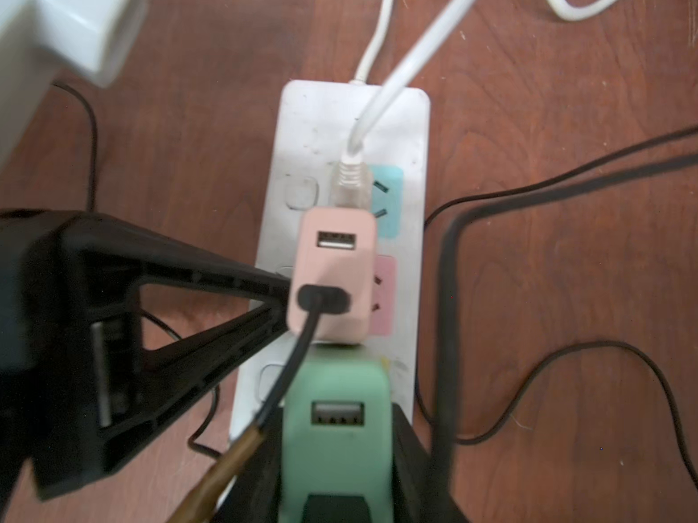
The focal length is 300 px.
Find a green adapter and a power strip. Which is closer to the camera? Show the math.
Green adapter: pixel (336, 429), depth ≈ 7.1 cm
Power strip: pixel (318, 106), depth ≈ 15.5 cm
Comparison: 7.1 < 15.5
Closer: green adapter
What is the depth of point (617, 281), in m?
0.157
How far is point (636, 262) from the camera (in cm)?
15.8
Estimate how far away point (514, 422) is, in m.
0.147
